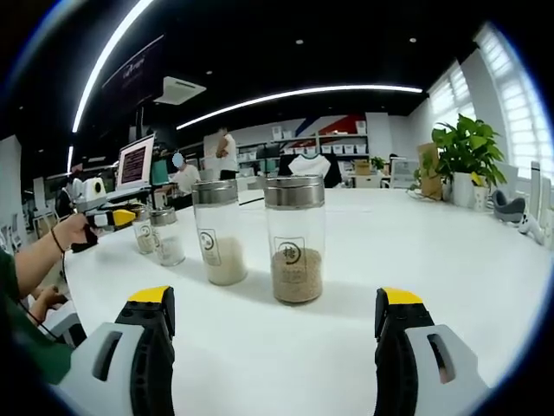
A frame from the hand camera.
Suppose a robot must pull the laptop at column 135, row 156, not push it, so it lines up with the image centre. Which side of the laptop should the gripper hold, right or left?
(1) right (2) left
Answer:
1
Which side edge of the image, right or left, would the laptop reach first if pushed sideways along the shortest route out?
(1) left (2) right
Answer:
1
